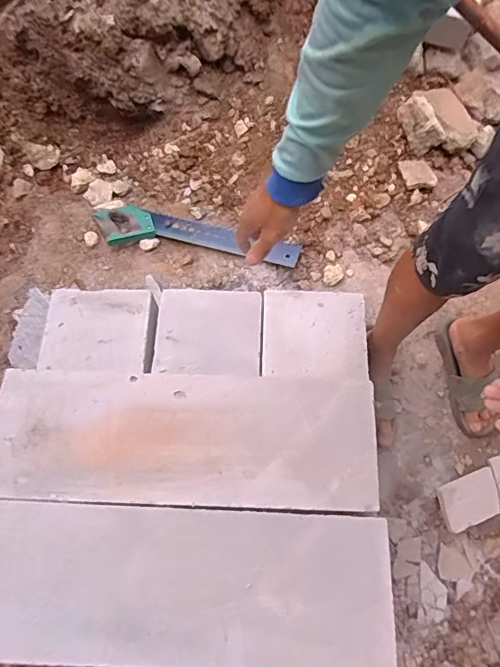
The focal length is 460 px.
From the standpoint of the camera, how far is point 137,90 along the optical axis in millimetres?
1140

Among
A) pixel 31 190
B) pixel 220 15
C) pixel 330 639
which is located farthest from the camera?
pixel 31 190

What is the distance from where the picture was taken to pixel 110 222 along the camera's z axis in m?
1.144

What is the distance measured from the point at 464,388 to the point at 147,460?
0.703m

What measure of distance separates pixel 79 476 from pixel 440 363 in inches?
31.40

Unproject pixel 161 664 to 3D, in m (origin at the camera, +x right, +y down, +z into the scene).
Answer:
(-0.117, 0.438, 0.612)

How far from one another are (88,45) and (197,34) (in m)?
0.260

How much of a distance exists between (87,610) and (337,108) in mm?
687

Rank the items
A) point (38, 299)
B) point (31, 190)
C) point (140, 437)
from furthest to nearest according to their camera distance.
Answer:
point (31, 190) → point (38, 299) → point (140, 437)

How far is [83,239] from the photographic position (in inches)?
45.69

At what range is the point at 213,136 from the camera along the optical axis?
1.179 m

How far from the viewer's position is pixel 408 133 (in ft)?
3.736

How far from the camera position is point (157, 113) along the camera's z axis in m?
1.190

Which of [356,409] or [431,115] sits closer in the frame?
[356,409]

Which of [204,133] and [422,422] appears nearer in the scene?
[422,422]

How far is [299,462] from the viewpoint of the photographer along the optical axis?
0.701m

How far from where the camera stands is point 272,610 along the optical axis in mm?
634

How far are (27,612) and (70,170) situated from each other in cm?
104.1

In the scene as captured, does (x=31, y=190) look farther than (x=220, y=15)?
Yes

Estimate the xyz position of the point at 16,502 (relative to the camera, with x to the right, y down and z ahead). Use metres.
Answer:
(-0.345, 0.250, 0.685)

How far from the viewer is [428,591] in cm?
95.4

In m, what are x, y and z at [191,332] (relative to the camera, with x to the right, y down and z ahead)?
(-0.111, -0.002, 0.888)

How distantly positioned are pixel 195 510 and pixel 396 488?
0.483 meters
